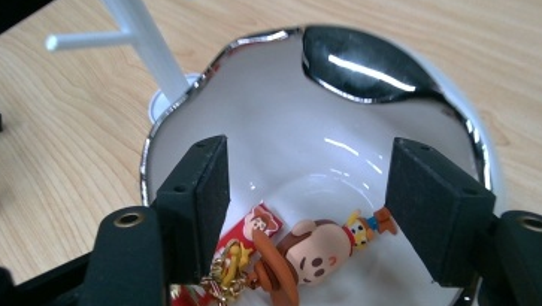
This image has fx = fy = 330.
Please tell me whether the white bowl near (279, 121) or the toy keychain near (302, 253) is farther from the camera. The white bowl.
Please tell me whether the surface at (502, 78) or the surface at (472, 163) is farther from the camera. The surface at (502, 78).
Please tell me whether the surface at (41, 200) or the surface at (145, 257) is farther from the camera. The surface at (41, 200).
Please tell me whether the surface at (166, 144) or the surface at (102, 157) is farther from the camera. The surface at (102, 157).
Compute the norm of the vector from the surface at (102, 157) to the toy keychain near (302, 253). (Unit: cm) About 19.5 centimetres.
From this vantage point, how far off is the surface at (502, 29)? (Unit: cm) About 24.2 centimetres.
Please estimate how far the surface at (145, 257) lies from the white bowl near (279, 121). (Unit: cm) About 11.7 centimetres.
